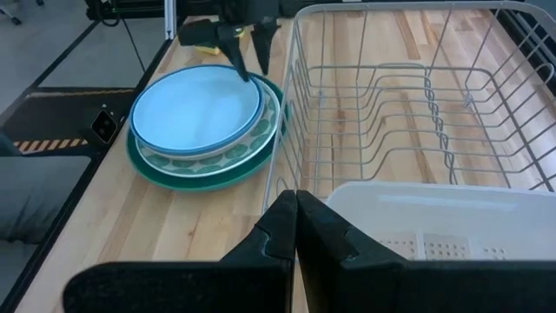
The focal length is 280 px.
gripper approach offset of the light blue plate @ (197,109) - 33.7 centimeters
the light blue plate @ (197,109) horizontal side vs hand - left
